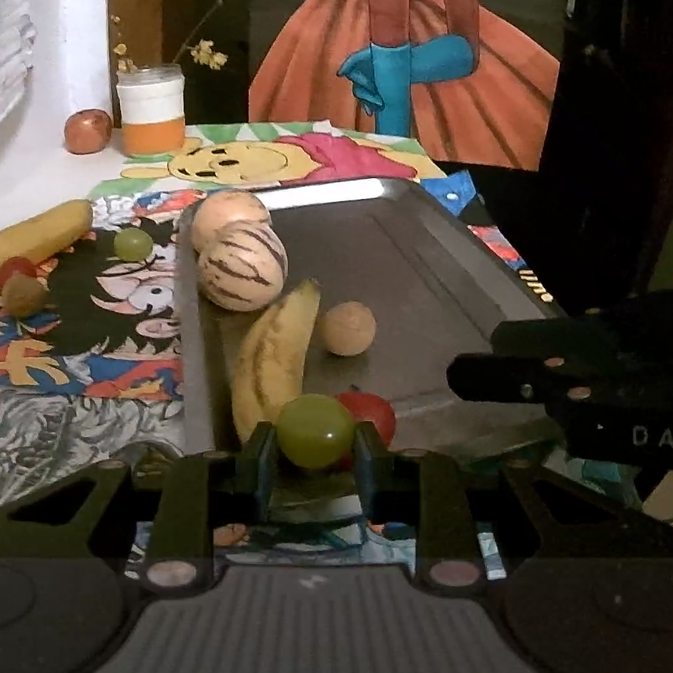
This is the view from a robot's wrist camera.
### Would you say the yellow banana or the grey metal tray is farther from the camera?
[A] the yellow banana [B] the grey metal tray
B

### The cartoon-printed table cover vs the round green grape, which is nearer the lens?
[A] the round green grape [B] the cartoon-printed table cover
A

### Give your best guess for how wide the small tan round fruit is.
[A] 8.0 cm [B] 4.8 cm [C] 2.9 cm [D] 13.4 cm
C

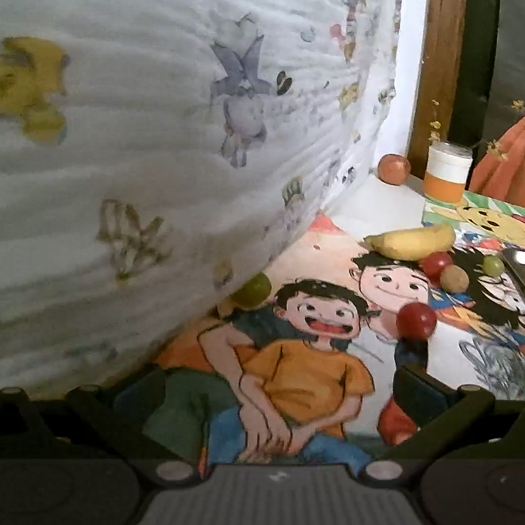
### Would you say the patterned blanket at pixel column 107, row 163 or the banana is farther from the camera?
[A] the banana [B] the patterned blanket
A

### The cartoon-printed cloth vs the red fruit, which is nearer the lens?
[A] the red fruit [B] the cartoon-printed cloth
B

